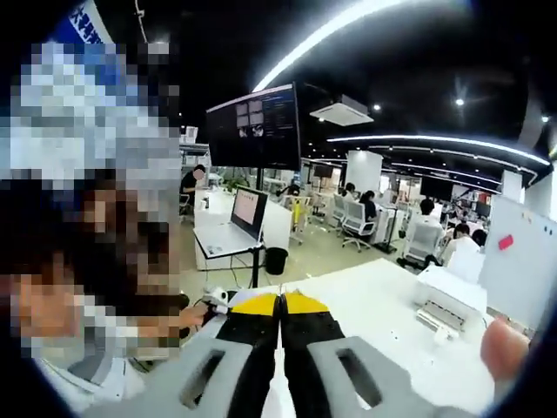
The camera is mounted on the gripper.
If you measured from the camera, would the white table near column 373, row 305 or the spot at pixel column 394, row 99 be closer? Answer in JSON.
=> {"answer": "white table near column 373, row 305"}
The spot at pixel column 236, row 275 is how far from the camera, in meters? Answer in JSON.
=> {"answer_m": 2.055}
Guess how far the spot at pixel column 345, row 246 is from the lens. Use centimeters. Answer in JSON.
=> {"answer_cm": 337.8}
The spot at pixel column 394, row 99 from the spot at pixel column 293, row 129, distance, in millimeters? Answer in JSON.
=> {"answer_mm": 2963}
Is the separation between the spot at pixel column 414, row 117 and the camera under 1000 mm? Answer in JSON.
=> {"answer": false}
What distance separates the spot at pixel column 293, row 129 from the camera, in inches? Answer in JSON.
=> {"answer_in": 25.6}
